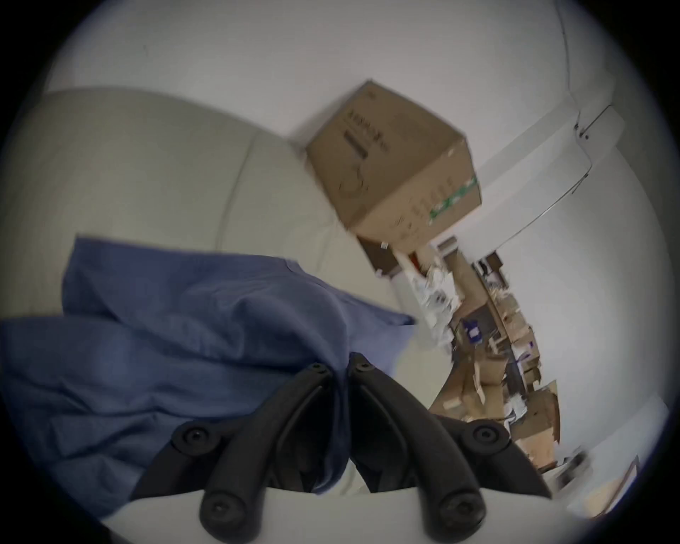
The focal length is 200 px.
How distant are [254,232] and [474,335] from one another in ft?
8.104

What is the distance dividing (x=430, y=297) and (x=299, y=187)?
0.581 m

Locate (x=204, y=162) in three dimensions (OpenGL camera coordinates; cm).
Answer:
(-33.2, 27.0, -37.1)

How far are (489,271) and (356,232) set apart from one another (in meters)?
2.505

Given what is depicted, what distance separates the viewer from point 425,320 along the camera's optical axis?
586 millimetres

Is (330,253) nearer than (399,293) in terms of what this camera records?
Yes

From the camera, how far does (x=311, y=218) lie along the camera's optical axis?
569 mm

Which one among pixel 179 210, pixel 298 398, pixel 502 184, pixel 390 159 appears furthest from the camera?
pixel 502 184

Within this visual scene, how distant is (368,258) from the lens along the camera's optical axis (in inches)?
26.88

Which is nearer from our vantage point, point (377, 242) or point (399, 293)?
point (399, 293)

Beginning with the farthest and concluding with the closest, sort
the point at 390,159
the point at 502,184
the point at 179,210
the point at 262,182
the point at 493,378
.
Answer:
the point at 502,184
the point at 493,378
the point at 390,159
the point at 262,182
the point at 179,210

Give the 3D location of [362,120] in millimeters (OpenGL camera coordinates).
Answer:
(90, 620, -663)

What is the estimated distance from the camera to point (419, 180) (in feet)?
1.753

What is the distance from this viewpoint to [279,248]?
15.97 inches

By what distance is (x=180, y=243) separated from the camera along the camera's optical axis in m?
0.248

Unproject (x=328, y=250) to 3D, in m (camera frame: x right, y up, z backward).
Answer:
(-0.032, 0.060, -0.537)

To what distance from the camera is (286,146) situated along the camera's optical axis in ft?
2.604

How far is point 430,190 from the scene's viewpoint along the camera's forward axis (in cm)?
59.0

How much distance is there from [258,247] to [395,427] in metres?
0.372

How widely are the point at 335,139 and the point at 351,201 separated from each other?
13.94 inches

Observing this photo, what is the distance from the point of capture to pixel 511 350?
5.172ft

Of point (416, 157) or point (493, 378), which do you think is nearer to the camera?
point (416, 157)

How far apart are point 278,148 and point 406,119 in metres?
0.514
